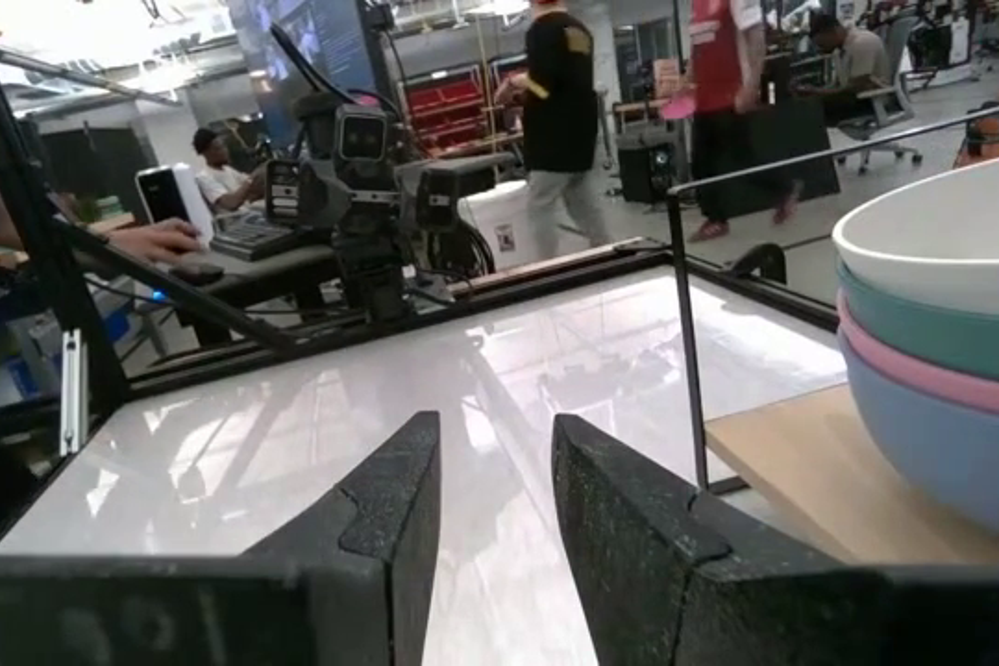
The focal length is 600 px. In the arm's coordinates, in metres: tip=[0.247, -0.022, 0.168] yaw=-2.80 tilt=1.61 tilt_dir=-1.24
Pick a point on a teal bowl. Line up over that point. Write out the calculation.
Teal bowl: pixel (972, 343)
Where the gripper would land: below the picture
Gap right in the picture ≈ 0.142 m
Gap up in the picture ≈ 0.068 m
Picture right, in the arm's axes = (cos(yaw), sin(yaw)) = (cos(-2.80), sin(-2.80)) = (-0.942, -0.335)
Picture up, in the arm's axes = (-sin(yaw), cos(yaw)) = (0.335, -0.942)
Move = gap right * picture right + gap up * picture up = 0.142 * (-0.942, -0.335) + 0.068 * (0.335, -0.942) = (-0.111, -0.112) m
Target = tip + move = (0.247, -0.022) + (-0.111, -0.112) = (0.136, -0.134) m
Length of the move = sqrt((-0.111)^2 + (-0.112)^2) = 0.158 m
Already lined up (within 0.02 m)? 0.158 >= 0.02, so no
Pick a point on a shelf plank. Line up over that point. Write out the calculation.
Shelf plank: pixel (798, 446)
Where the gripper would land: below the picture
Gap right in the picture ≈ 0.136 m
Gap up in the picture ≈ 0.155 m
Picture right, in the arm's axes = (cos(yaw), sin(yaw)) = (cos(-2.80), sin(-2.80)) = (-0.942, -0.335)
Picture up, in the arm's axes = (-sin(yaw), cos(yaw)) = (0.335, -0.942)
Move = gap right * picture right + gap up * picture up = 0.136 * (-0.942, -0.335) + 0.155 * (0.335, -0.942) = (-0.076, -0.192) m
Target = tip + move = (0.247, -0.022) + (-0.076, -0.192) = (0.171, -0.214) m
Length of the move = sqrt((-0.076)^2 + (-0.192)^2) = 0.206 m
Already lined up (within 0.02 m)? 0.206 >= 0.02, so no
